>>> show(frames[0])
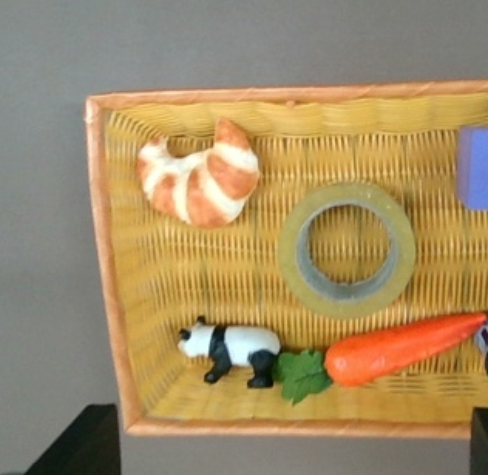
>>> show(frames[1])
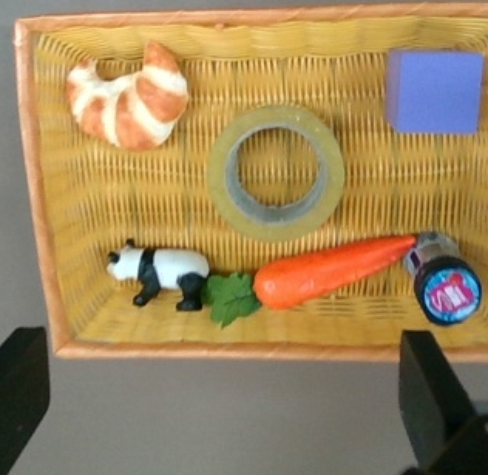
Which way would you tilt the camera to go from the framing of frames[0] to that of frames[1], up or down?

Down.

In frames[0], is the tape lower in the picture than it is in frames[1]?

Yes.

